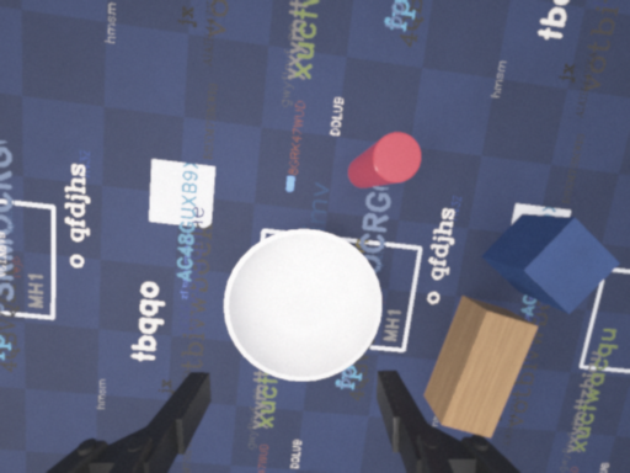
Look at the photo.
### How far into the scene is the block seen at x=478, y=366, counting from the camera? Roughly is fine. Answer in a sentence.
The depth of the block seen at x=478, y=366 is 0.22 m.

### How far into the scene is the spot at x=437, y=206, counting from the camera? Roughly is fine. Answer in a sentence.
The depth of the spot at x=437, y=206 is 0.24 m.

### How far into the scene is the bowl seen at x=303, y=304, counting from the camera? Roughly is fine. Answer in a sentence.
The depth of the bowl seen at x=303, y=304 is 0.24 m.

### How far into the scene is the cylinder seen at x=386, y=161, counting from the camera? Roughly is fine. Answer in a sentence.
The depth of the cylinder seen at x=386, y=161 is 0.15 m.

